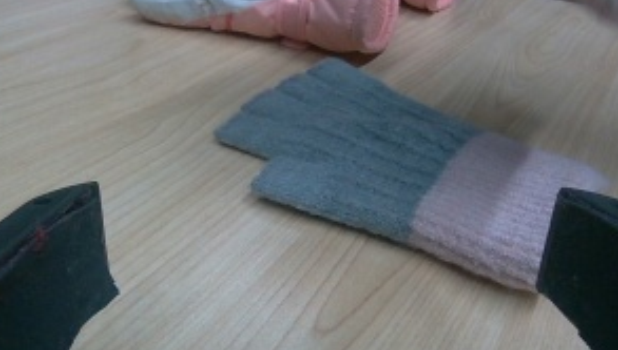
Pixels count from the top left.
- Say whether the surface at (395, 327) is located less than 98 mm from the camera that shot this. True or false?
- False
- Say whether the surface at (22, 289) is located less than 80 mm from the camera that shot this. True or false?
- True
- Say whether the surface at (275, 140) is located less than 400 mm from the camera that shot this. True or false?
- True
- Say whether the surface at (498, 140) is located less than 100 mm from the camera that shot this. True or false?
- False
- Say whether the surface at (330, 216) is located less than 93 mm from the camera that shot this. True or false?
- False
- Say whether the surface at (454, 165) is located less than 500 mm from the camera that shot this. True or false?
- True
